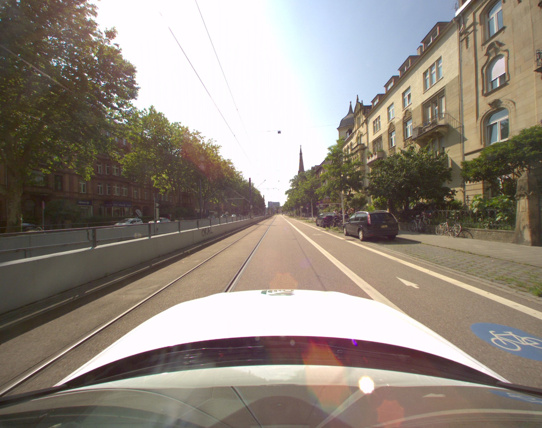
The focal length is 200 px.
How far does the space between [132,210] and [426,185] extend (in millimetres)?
52579

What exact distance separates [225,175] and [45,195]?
35448mm

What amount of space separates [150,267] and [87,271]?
1448mm

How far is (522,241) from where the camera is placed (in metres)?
7.20

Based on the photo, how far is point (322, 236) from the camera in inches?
521

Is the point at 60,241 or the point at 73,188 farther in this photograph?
the point at 73,188

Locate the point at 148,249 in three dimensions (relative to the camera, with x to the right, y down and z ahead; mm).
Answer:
(-3937, 1110, 6315)

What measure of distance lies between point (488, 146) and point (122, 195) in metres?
51.2

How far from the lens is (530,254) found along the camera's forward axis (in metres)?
5.94

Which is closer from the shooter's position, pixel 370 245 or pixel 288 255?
pixel 288 255

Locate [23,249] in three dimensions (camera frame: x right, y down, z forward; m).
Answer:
(-11.81, 1.72, 9.55)

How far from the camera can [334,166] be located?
17.1 metres

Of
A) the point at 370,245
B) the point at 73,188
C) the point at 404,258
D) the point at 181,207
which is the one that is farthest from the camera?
the point at 181,207

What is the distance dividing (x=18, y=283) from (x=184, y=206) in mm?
69727

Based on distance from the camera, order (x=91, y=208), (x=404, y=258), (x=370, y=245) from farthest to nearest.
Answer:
1. (x=91, y=208)
2. (x=370, y=245)
3. (x=404, y=258)

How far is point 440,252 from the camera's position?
7.12m

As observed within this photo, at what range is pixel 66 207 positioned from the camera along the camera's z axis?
1026 inches

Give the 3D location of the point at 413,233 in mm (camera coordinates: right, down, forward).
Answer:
(8335, 1201, 12162)

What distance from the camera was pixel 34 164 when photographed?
59.8 feet

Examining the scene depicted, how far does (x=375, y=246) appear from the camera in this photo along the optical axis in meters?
8.91

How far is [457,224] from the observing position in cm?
981

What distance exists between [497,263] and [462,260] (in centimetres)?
69

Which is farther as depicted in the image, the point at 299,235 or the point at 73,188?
the point at 73,188
